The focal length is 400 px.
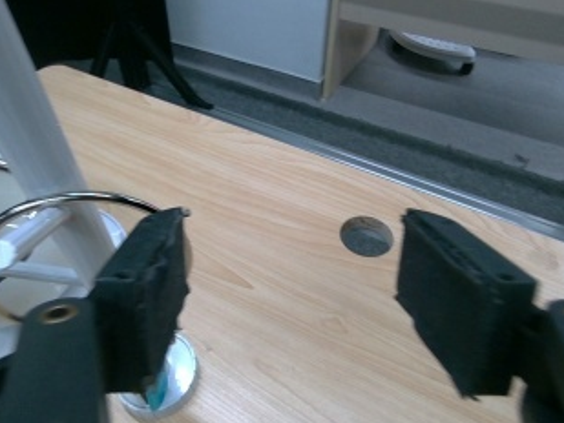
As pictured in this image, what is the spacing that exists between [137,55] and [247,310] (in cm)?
152.1

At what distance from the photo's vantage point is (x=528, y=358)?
0.230 ft

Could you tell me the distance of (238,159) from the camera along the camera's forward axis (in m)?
0.450

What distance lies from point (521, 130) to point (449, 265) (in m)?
1.694

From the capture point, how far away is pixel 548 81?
5.785ft

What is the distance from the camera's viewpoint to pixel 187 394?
26.7 centimetres

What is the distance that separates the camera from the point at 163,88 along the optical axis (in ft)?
5.650

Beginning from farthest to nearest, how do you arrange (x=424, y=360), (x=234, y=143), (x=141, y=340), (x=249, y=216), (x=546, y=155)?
(x=546, y=155) > (x=234, y=143) > (x=249, y=216) > (x=424, y=360) > (x=141, y=340)

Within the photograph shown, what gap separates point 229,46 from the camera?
167.4 cm

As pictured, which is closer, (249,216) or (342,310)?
(342,310)

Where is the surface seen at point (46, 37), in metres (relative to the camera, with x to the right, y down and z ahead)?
(-0.806, -0.597, 1.301)

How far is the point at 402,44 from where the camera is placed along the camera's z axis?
1795mm

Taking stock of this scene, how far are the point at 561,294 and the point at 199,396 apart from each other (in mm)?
302

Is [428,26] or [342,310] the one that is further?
[428,26]

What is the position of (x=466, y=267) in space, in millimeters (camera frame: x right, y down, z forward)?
(34, 10, 76)

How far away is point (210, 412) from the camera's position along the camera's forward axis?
26.7 cm

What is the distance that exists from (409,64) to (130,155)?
5.517ft

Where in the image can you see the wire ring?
(44,239)
